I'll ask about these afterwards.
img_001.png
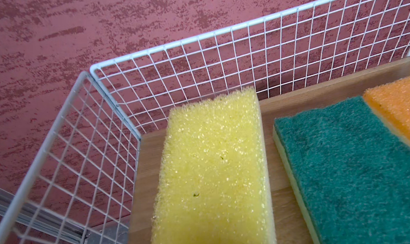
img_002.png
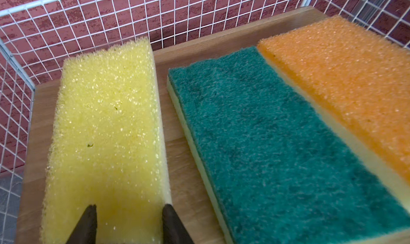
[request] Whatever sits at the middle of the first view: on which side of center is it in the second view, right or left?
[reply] left
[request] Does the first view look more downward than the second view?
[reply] no
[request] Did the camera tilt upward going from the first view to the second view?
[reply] no
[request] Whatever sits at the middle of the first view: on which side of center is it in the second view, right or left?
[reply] left
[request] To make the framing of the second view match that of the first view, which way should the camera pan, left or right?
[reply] left
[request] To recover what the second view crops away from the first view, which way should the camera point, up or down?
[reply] up
